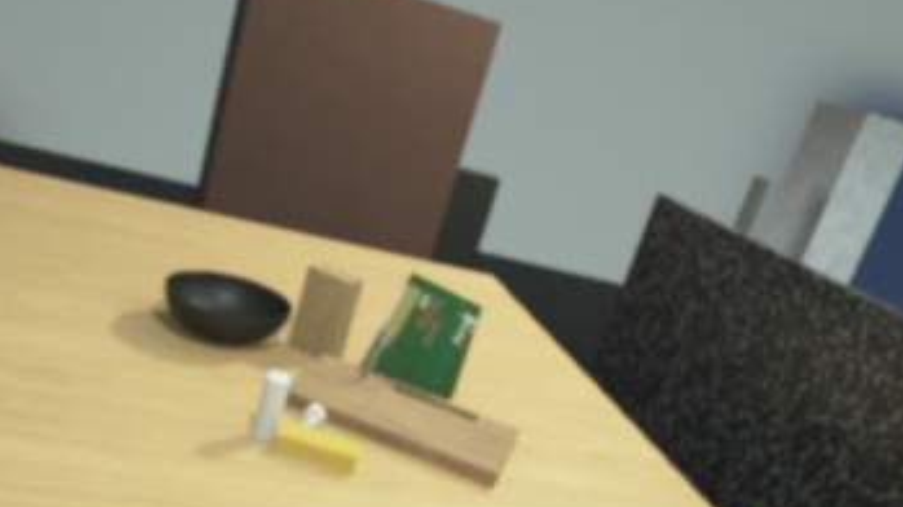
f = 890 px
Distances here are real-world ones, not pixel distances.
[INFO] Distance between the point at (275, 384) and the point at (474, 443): 19.4 cm
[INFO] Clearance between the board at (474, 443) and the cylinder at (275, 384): 5.7 cm
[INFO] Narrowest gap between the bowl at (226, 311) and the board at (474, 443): 4.7 cm
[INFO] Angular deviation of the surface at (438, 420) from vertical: 88°
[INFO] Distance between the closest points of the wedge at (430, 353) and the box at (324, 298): 2.0 cm
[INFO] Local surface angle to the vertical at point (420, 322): 23°
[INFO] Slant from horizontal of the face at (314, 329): 90°
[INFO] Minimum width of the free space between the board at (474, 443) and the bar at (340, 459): 4.5 cm
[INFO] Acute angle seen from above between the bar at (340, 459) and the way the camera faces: 89°
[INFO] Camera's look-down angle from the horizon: 13°
